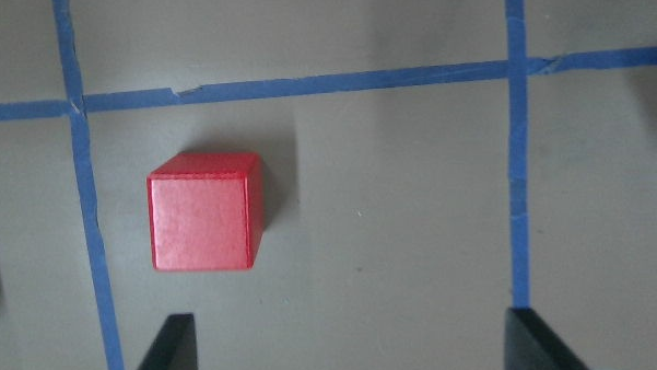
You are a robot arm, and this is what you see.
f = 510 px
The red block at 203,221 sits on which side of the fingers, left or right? left
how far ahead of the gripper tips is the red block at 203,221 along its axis 0.081 m
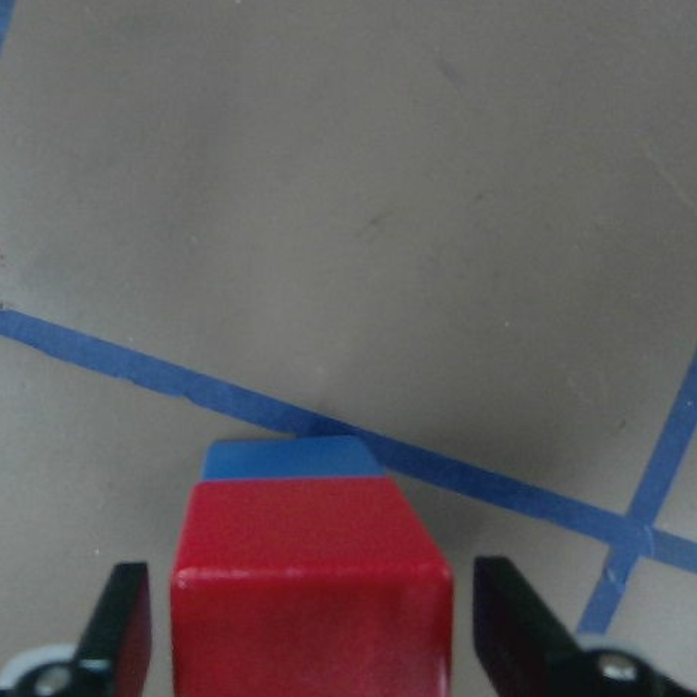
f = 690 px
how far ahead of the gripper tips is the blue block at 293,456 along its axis 0.039 m
